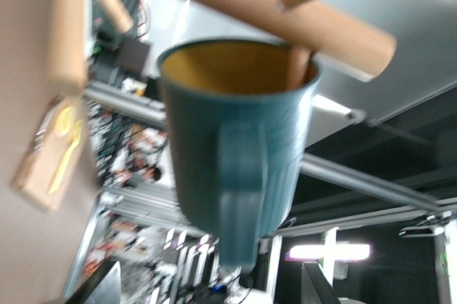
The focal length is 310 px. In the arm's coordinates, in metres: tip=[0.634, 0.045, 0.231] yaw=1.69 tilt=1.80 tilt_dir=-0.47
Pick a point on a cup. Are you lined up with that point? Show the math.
Cup: at (235, 143)
Spot straight below the gripper: left of the image
Error right in the image ≈ 0.069 m
Error up in the image ≈ -0.017 m
Image right, in the arm's axes = (cos(yaw), sin(yaw)) = (cos(1.69), sin(1.69)) = (-0.119, 0.993)
Image up, in the arm's axes = (-sin(yaw), cos(yaw)) = (-0.993, -0.119)
Move = error right · image right + error up · image up = 0.069 · (-0.119, 0.993) + (-0.017) · (-0.993, -0.119) = (0.009, 0.071) m
New position = tip + move = (0.634, 0.045) + (0.009, 0.071) = (0.643, 0.116) m
Length of the move = √(0.009² + 0.071²) = 0.072 m
Lined up (within 0.02 m)? 0.072 ≥ 0.02, so no
